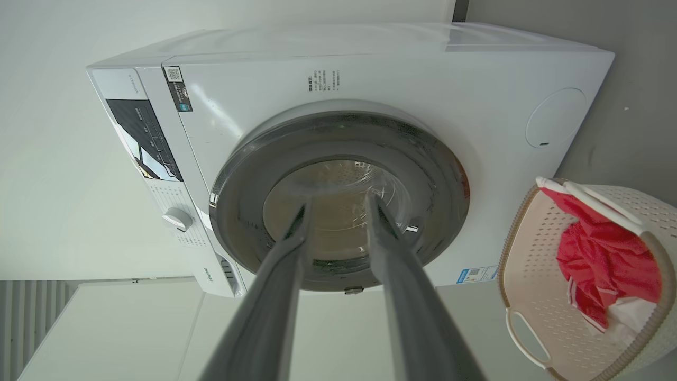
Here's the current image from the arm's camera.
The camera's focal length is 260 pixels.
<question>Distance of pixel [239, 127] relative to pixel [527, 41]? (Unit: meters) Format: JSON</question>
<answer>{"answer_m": 0.523}</answer>
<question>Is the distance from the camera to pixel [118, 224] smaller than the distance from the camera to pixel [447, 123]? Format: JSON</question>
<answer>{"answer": false}</answer>
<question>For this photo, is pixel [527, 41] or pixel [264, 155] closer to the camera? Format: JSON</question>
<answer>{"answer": "pixel [264, 155]"}</answer>
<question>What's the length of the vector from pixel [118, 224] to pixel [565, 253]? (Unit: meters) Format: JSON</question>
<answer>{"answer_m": 1.618}</answer>
